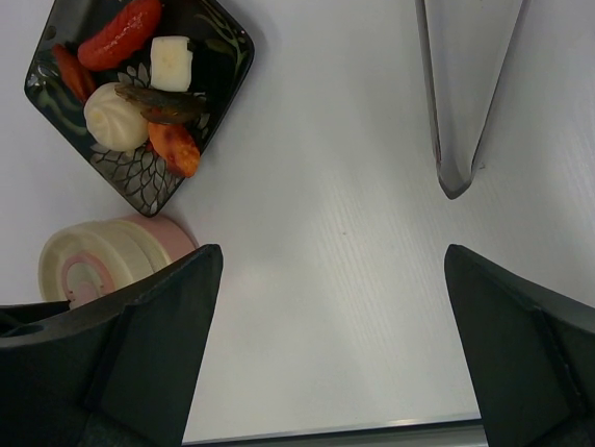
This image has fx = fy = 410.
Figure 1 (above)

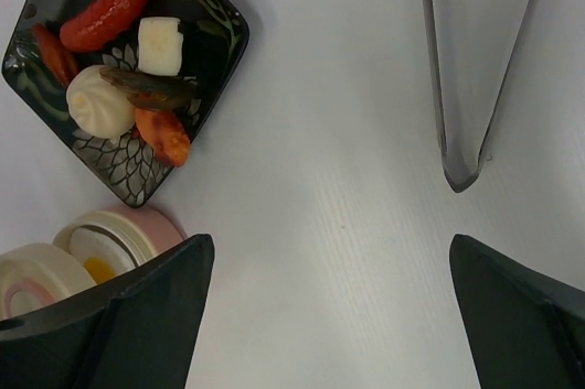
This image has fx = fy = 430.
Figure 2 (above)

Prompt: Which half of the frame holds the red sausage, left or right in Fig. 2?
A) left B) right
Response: A

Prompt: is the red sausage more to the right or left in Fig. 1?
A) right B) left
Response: B

